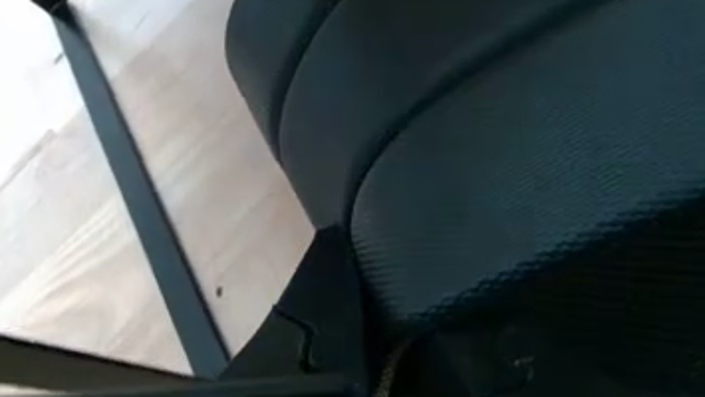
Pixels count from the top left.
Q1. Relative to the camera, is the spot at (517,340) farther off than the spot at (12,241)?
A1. No

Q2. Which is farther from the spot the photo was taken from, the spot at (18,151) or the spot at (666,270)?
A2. The spot at (18,151) is the more distant one.

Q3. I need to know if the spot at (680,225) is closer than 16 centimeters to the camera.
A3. Yes

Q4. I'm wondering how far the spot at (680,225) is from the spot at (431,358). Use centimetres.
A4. Approximately 3.2 centimeters.

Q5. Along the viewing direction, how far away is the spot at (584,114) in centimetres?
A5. 8.4 centimeters, roughly.

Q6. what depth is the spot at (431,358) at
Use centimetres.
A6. I'd estimate 7.5 centimeters.

